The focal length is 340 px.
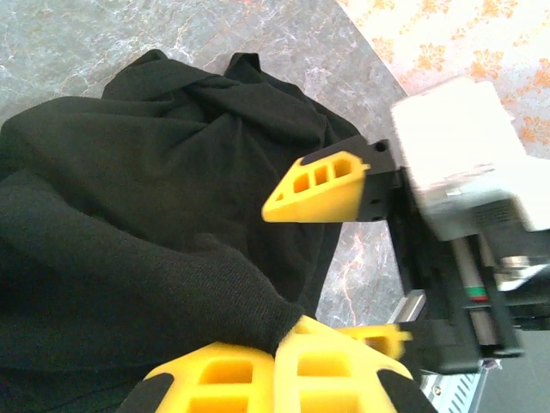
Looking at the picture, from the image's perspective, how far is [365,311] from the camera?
0.388 m

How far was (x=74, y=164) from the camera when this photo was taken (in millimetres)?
235

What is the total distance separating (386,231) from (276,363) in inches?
16.25

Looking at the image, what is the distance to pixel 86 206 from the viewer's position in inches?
9.43

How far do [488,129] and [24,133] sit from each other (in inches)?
10.54

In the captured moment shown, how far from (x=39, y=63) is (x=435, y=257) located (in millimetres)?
360

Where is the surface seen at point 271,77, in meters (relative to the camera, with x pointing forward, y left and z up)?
(0.433, -0.001, 0.167)

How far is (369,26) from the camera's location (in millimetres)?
662

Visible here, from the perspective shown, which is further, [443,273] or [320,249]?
[320,249]

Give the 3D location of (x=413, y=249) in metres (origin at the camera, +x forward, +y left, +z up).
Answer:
(0.186, -0.079, -0.023)

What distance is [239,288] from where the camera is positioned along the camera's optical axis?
0.076 m

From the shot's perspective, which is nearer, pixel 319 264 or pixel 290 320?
pixel 290 320

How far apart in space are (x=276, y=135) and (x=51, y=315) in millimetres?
246

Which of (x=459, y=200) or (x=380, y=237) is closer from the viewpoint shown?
(x=459, y=200)

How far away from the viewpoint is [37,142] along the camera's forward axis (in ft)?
0.752

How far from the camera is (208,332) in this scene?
0.076 meters

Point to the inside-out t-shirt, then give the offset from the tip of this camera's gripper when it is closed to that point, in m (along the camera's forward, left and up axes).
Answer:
(147,198), offset (0.173, 0.099, 0.042)

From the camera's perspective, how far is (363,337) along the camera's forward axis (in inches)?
5.57
